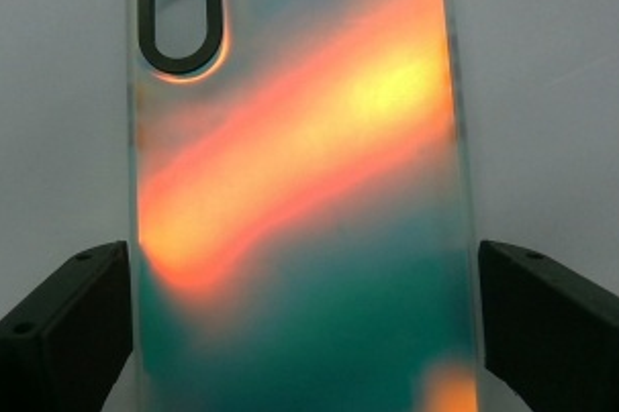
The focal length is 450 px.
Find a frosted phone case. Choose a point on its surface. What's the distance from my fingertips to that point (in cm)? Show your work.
Where the fingertips would meet: at (303, 264), depth ~ 11.4 cm
Frosted phone case: at (305, 300), depth ~ 8.8 cm
Ahead = object depth - fingertip depth = 8.8 - 11.4 = -2.6 cm
Right of the fingertips ~ -0.2 cm
Down from the fingertips ~ 0.6 cm
Straight-line distance = sqrt(ahead**2 + right**2 + down**2) = sqrt((-2.6)**2 + (-0.2)**2 + 0.6**2) = 2.7 cm
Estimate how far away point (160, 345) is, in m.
0.090
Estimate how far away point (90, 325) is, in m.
0.077
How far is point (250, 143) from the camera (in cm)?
8.9
